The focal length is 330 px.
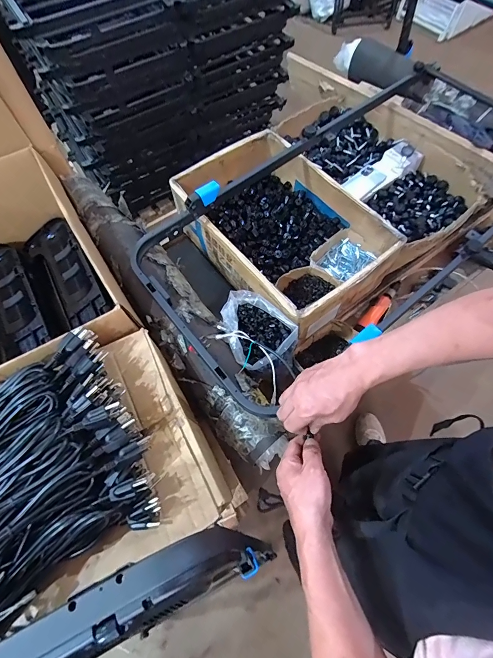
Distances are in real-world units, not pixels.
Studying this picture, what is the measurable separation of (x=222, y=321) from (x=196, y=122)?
138.1 cm

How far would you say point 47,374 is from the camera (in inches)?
20.62

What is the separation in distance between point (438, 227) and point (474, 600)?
935mm

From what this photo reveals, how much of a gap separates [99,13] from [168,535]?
1638mm

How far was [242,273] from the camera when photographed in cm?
79.0

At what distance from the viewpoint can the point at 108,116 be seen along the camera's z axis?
1413 millimetres

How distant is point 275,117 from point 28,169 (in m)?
2.127

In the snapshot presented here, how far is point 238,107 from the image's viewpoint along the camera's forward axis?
2163 millimetres

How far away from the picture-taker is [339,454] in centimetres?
119.1

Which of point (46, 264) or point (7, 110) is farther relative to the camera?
point (46, 264)

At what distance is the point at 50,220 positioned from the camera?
3.146 feet

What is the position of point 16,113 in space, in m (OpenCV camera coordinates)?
(-0.523, -0.489, 0.749)

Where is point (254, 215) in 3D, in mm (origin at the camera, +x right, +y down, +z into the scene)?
(23, -327, 950)

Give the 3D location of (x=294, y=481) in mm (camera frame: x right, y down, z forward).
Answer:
(69, 217, 468)

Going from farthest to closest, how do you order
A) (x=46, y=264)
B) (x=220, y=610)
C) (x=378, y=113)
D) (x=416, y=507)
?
(x=220, y=610)
(x=378, y=113)
(x=46, y=264)
(x=416, y=507)

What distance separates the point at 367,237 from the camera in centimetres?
88.6

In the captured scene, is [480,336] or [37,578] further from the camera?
[37,578]

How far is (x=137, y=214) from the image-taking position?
1956 mm

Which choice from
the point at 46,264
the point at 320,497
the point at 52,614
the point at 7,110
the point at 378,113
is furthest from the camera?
the point at 378,113

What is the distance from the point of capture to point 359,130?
1132mm

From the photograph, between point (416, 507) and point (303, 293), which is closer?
point (416, 507)

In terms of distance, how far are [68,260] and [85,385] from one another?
20.66 inches

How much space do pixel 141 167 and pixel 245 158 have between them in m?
1.187
